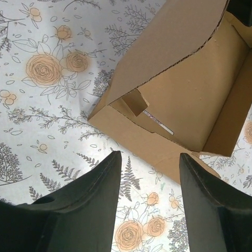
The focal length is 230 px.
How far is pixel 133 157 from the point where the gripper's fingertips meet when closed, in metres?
0.165

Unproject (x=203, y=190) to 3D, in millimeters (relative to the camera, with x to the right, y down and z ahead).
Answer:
(29, 24, 81)

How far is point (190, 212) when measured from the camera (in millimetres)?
100

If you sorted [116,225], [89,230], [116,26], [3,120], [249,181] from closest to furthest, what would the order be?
[89,230] < [3,120] < [116,225] < [116,26] < [249,181]

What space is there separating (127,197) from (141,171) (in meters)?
0.039

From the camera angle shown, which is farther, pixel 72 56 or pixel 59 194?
pixel 72 56

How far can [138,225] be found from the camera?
0.303m

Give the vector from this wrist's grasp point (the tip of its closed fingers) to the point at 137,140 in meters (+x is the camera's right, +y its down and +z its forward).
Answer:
(-0.003, -0.004, 0.119)

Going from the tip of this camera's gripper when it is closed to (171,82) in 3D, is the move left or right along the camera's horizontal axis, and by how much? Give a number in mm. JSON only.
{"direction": "right", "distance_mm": 53}

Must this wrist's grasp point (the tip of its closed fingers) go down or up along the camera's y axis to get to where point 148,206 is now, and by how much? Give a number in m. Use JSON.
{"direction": "down", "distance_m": 0.092}

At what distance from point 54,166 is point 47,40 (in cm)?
15.4

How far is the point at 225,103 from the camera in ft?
1.255

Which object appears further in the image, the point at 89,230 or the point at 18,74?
the point at 18,74

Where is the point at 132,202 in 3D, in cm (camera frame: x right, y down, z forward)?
(1.0, 10.3, 30.4)

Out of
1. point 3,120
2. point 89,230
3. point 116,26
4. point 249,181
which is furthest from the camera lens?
point 249,181

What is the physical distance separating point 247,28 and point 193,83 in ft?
0.547

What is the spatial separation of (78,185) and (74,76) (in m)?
0.228

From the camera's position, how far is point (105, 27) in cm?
32.0

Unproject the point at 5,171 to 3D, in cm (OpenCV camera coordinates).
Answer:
(-12.8, 5.0, 26.1)

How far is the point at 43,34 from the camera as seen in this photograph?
0.291m

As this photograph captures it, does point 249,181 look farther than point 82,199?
Yes

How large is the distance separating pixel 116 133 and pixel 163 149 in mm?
60

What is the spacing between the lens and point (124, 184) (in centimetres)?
30.2

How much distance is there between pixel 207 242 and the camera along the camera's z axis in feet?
0.232

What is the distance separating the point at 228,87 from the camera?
0.392 m

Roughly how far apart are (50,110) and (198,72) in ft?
0.788

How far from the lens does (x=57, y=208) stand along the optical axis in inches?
2.50
